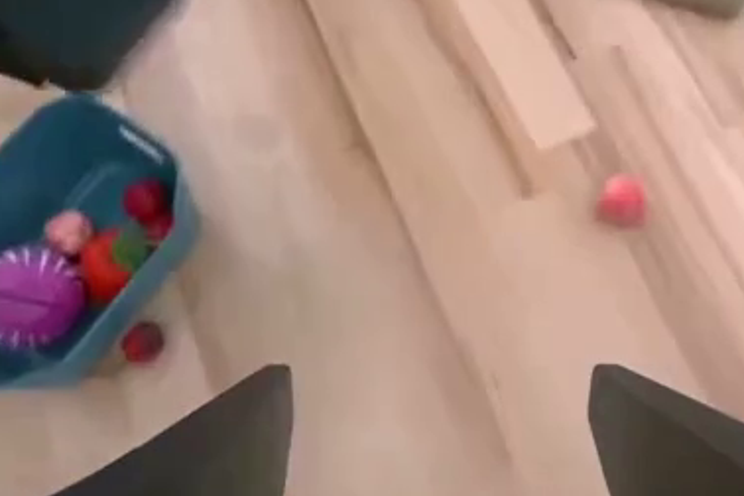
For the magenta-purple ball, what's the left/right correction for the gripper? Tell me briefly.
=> Probably 20.4 cm left.
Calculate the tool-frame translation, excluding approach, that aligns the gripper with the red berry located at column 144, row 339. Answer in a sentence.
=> You'd move 14.7 cm left and 10.1 cm down.
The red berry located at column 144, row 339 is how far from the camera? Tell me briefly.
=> 35.2 cm or so.
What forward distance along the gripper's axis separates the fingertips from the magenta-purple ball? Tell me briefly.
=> 21.4 cm more.
